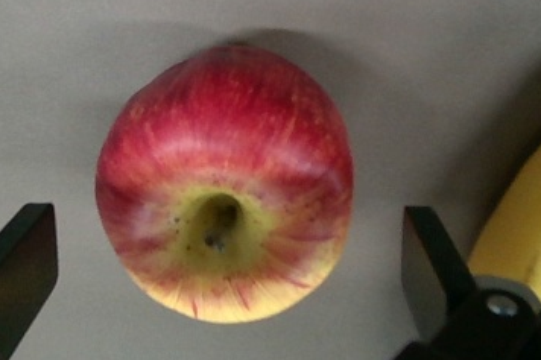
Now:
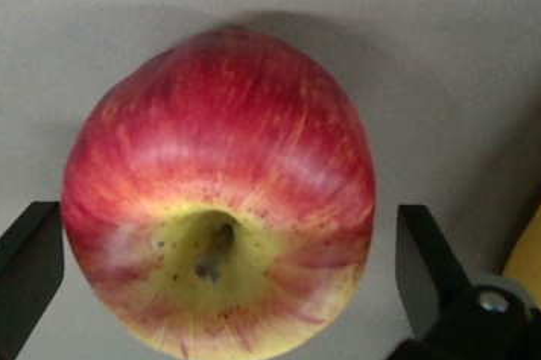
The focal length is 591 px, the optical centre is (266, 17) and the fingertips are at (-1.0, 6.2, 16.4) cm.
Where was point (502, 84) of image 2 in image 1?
[468, 94]
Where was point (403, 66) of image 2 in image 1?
[383, 77]
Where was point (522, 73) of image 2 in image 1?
[485, 85]
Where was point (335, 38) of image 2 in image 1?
[324, 53]
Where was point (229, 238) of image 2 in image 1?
[232, 216]
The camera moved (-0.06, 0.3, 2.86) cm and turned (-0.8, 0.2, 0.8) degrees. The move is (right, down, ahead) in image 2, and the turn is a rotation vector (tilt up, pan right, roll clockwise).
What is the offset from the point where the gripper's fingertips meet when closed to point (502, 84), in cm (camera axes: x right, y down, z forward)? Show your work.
Match in image 1: (468, 94)
Lens distortion: small
With the camera's turn undone = (468, 94) rotated by (0.8, -0.2, -0.8) degrees = (466, 83)
Parallax in x = 466 - 502 = -36 px
Pixels from centre = 466 - 266 = 200 px
Depth = (focal length × move right - pixels from centre × move ahead) / parallax = (591 × (-0.06) - 200 × 2.86) / (-36) = (-35.46 - 572) / (-36) = -607.46 / (-36) = 16.9 cm
Right of the camera = (x - centre x) × depth / focal length = (502 - 266) × 16.9 / 591 = 6.7 cm
Down from the camera = (y - centre y) × depth / focal length = (84 - 17) × 16.9 / 591 = 1.9 cm
Offset = (right, down, depth) - fingertips = (6.7, 1.9, 16.9) - (-1.0, 6.2, 16.4) = (7.7, -4.3, 0.5) cm
Would the fingertips close on that exact spot? no
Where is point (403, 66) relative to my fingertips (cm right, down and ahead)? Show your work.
Match in image 1: (383, 77)
Lens distortion: small
With the camera's turn undone = (383, 77) rotated by (0.8, -0.2, -0.8) degrees = (381, 67)
Parallax in x = 381 - 403 = -22 px
Pixels from centre = 381 - 266 = 115 px
Depth = (focal length × move right - pixels from centre × move ahead) / parallax = (591 × (-0.06) - 115 × 2.86) / (-22) = (-35.46 - 328.9) / (-22) = -364.36 / (-22) = 16.6 cm
Right of the camera = (x - centre x) × depth / focal length = (403 - 266) × 16.6 / 591 = 3.8 cm
Down from the camera = (y - centre y) × depth / focal length = (66 - 17) × 16.6 / 591 = 1.4 cm
Offset = (right, down, depth) - fingertips = (3.8, 1.4, 16.6) - (-1.0, 6.2, 16.4) = (4.8, -4.8, 0.2) cm
Would the fingertips close on that exact spot? no
